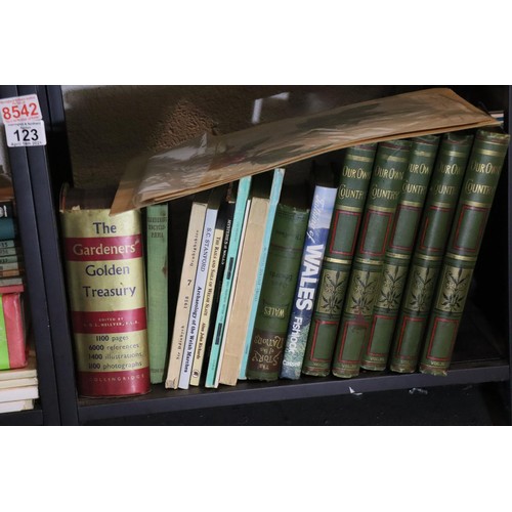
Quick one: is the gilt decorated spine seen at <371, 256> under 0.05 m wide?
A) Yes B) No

A

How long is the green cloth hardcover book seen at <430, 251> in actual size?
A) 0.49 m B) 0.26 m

B

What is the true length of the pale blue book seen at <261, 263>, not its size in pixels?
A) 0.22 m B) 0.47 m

A

